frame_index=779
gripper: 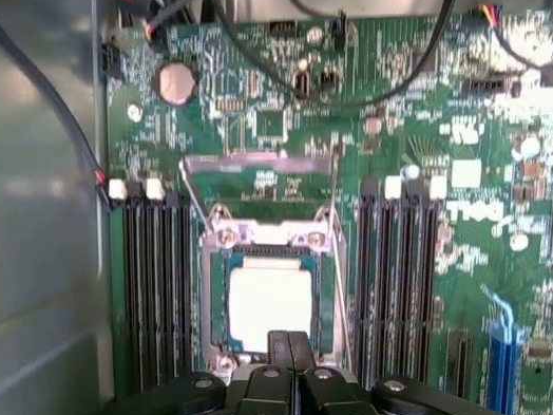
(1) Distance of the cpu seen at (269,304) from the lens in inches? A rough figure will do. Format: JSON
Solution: {"result_in": 8}
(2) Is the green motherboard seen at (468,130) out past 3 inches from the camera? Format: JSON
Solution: {"result": true}
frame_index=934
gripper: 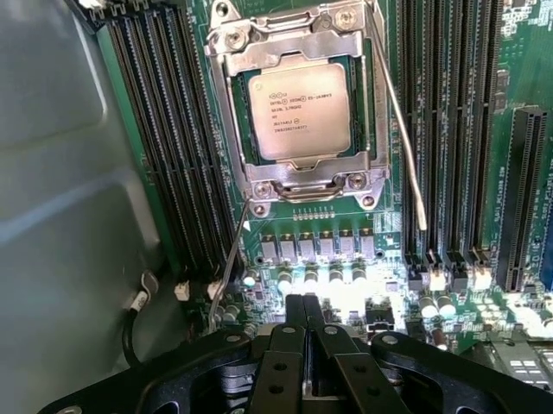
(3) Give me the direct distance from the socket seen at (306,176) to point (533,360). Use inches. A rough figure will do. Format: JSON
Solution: {"result_in": 6}
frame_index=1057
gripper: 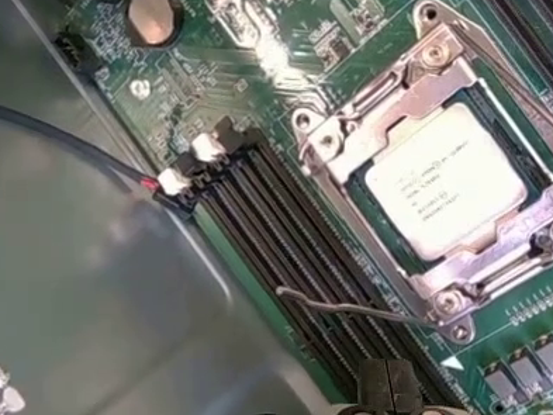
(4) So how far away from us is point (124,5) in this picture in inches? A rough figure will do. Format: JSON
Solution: {"result_in": 9}
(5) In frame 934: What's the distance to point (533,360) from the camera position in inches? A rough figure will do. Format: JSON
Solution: {"result_in": 7}
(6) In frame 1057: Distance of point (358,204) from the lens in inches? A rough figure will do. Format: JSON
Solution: {"result_in": 8}
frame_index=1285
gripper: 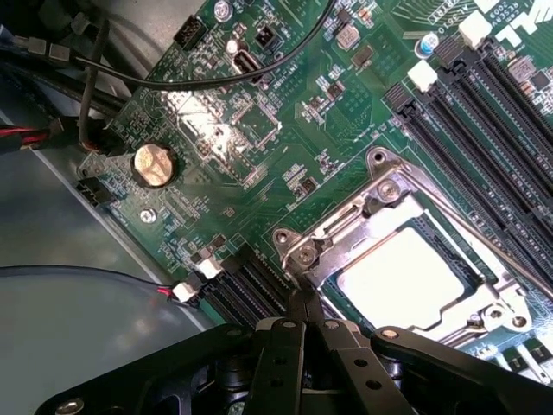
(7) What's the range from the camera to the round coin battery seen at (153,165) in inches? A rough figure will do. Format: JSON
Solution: {"result_in": 6}
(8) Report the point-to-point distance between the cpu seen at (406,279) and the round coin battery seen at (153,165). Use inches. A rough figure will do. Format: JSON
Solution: {"result_in": 5}
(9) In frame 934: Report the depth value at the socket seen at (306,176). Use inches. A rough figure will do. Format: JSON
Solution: {"result_in": 7}
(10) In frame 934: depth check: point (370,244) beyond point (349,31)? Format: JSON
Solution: {"result": true}
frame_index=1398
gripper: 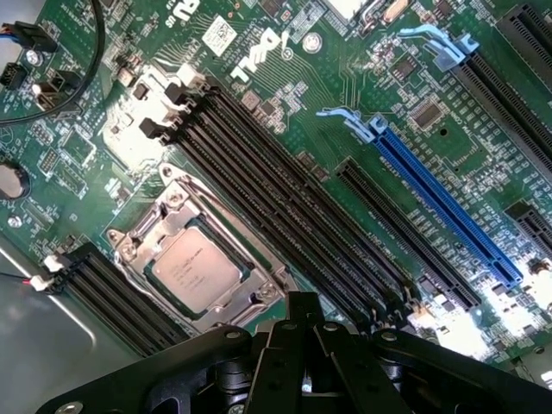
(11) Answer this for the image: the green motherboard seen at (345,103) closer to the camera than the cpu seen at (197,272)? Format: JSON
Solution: {"result": true}
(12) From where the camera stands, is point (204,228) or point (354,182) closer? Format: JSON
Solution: {"result": "point (354,182)"}
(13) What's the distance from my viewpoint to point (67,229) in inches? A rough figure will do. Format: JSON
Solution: {"result_in": 8}
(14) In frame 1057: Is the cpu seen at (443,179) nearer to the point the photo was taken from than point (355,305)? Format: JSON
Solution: {"result": true}
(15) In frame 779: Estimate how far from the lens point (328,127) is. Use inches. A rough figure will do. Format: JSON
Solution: {"result_in": 8}
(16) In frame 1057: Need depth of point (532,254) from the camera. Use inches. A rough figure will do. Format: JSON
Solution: {"result_in": 7}
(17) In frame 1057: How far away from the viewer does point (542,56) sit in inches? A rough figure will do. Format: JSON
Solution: {"result_in": 6}
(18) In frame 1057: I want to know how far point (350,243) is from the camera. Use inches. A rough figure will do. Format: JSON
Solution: {"result_in": 8}
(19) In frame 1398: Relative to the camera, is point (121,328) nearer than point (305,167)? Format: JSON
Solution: {"result": false}
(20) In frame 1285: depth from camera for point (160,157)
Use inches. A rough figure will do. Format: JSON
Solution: {"result_in": 6}
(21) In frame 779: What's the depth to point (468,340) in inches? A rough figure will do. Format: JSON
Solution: {"result_in": 8}
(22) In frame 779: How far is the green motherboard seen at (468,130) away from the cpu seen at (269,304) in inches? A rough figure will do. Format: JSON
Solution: {"result_in": 5}
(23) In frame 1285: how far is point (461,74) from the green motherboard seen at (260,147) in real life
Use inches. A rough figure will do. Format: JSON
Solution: {"result_in": 3}
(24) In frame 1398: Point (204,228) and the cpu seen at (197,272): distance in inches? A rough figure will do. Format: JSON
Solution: {"result_in": 1}
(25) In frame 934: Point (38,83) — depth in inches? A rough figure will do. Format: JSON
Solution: {"result_in": 5}
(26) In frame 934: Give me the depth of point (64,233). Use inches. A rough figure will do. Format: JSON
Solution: {"result_in": 5}
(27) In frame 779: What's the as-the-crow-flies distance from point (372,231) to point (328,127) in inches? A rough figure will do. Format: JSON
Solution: {"result_in": 2}
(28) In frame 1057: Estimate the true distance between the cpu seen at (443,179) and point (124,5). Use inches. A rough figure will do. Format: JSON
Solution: {"result_in": 6}
